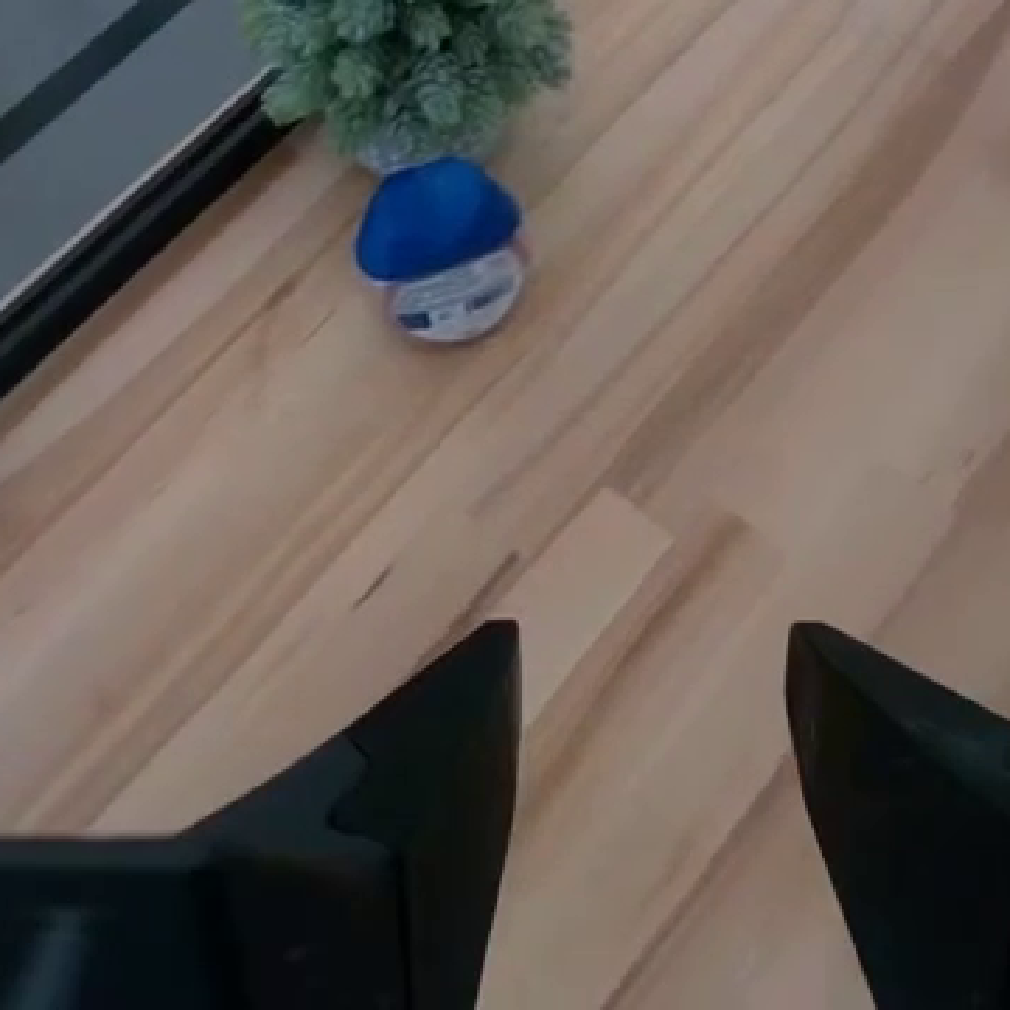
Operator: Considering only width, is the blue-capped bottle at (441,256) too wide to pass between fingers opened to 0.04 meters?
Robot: yes
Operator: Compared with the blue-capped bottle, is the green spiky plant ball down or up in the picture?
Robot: up
